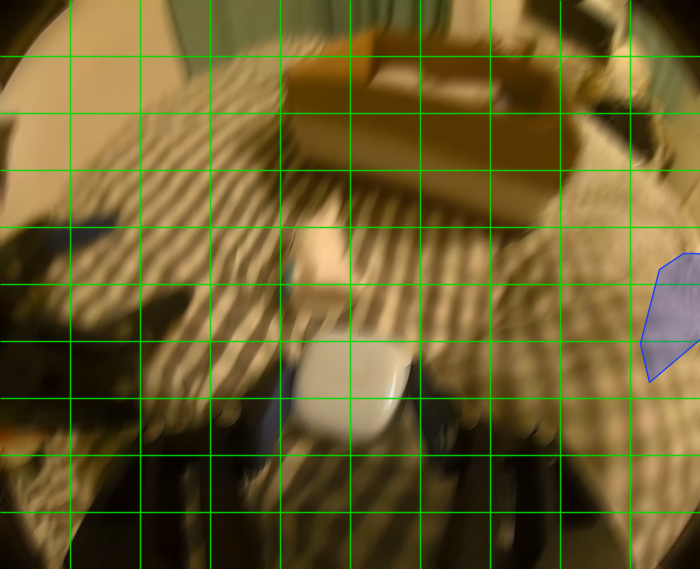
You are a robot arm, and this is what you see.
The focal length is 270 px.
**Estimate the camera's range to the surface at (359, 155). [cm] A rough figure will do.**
The surface at (359, 155) lies at roughly 19 cm from the camera.

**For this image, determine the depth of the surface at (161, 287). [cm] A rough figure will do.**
From the lens, the surface at (161, 287) is about 14 cm away.

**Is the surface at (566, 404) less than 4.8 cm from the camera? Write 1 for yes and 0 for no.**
0

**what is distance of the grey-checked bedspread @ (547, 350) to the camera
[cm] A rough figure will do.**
By my estimate, the grey-checked bedspread @ (547, 350) is 10 cm from the camera.

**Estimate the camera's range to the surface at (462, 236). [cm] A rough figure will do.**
The camera sees the surface at (462, 236) at a depth of 19 cm.

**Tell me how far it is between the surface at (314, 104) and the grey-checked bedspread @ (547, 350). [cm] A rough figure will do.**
A string stretched from the surface at (314, 104) to the grey-checked bedspread @ (547, 350) would measure 21 cm.

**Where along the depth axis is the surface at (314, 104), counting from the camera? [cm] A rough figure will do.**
The distance from the camera to the surface at (314, 104) is 16 cm.

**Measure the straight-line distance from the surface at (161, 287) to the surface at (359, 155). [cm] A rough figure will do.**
Straight-line distance, the surface at (161, 287) to the surface at (359, 155): 17 cm.

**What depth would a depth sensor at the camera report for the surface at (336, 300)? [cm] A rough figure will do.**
The camera is separated from the surface at (336, 300) by 16 cm.

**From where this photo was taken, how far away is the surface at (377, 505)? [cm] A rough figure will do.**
From the lens, the surface at (377, 505) is about 8 cm away.

